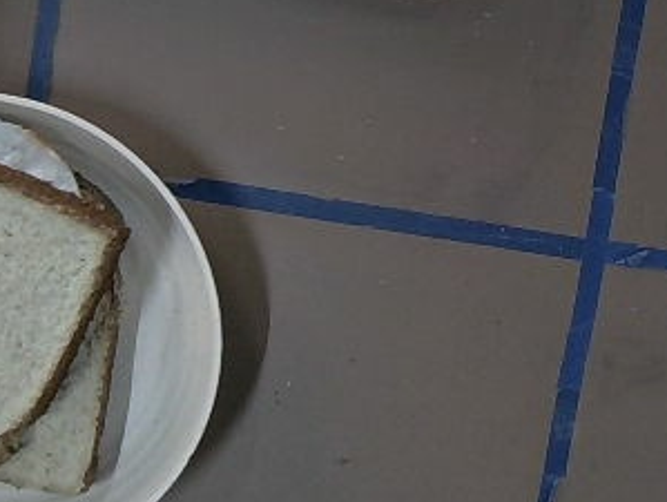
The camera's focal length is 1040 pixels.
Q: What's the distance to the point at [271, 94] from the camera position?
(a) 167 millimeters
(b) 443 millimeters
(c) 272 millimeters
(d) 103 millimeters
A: b
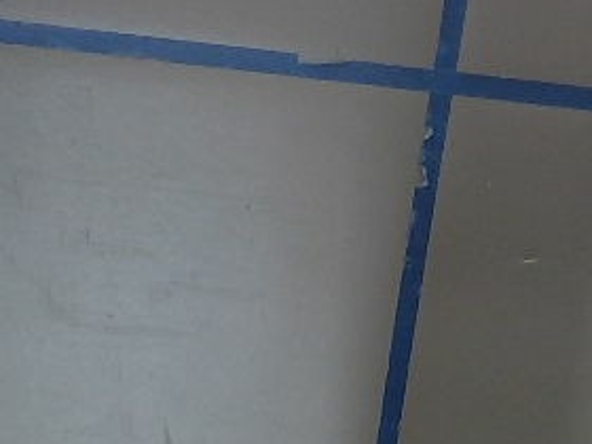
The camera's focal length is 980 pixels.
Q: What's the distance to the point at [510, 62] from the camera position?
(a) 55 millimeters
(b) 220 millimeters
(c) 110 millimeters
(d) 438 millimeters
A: d
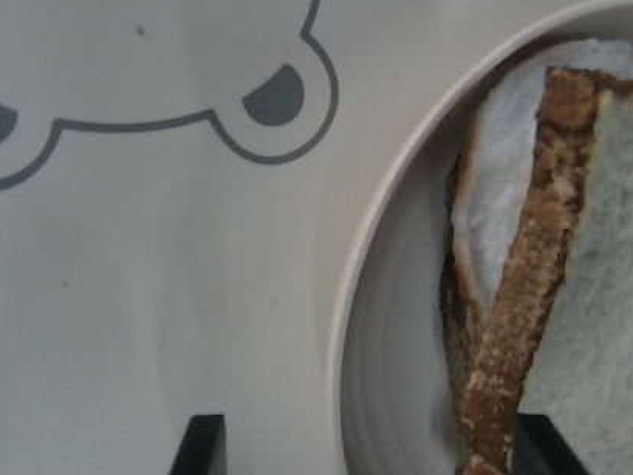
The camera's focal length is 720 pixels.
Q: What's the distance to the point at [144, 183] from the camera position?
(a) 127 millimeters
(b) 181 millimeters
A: b
